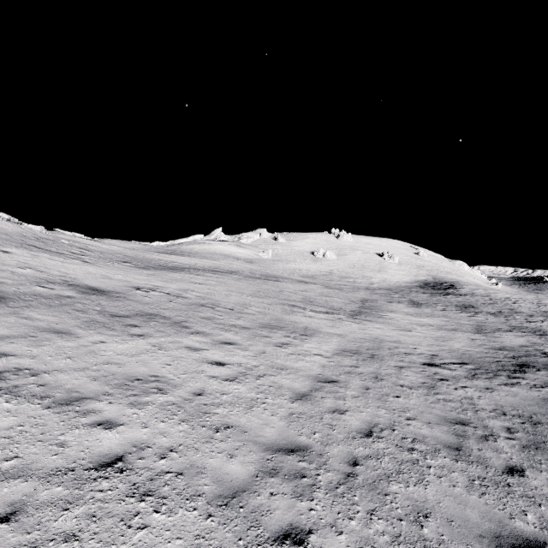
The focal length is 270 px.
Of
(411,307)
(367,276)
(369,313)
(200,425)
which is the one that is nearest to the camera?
(200,425)

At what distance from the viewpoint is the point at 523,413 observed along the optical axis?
9.50 meters

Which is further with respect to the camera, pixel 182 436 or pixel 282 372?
pixel 282 372

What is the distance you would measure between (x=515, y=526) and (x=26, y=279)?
1928 cm

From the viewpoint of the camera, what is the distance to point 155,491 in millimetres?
4457

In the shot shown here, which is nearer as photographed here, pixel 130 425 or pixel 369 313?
pixel 130 425

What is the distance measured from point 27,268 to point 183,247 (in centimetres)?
5611

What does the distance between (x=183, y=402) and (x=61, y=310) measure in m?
7.54

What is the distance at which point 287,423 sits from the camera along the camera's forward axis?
7016 millimetres

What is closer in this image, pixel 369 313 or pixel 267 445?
pixel 267 445

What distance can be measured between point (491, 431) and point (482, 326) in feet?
71.3

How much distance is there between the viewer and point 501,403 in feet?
33.1

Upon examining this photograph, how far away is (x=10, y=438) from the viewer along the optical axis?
16.0 ft

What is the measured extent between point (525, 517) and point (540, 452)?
10.7ft

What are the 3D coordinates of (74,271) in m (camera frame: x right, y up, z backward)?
(-12.65, 0.14, -17.41)

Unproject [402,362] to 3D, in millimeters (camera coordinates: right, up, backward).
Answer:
(6202, -4265, -13188)

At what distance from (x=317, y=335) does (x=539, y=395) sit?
9.53 meters

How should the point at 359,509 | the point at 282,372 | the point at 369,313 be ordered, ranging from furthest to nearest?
the point at 369,313
the point at 282,372
the point at 359,509

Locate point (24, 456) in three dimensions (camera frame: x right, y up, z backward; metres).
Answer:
(-4.18, -3.06, -4.59)

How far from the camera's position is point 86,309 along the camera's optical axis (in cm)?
1159

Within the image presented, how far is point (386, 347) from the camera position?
606 inches

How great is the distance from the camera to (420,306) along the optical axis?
3444 centimetres

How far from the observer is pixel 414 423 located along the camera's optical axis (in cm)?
792
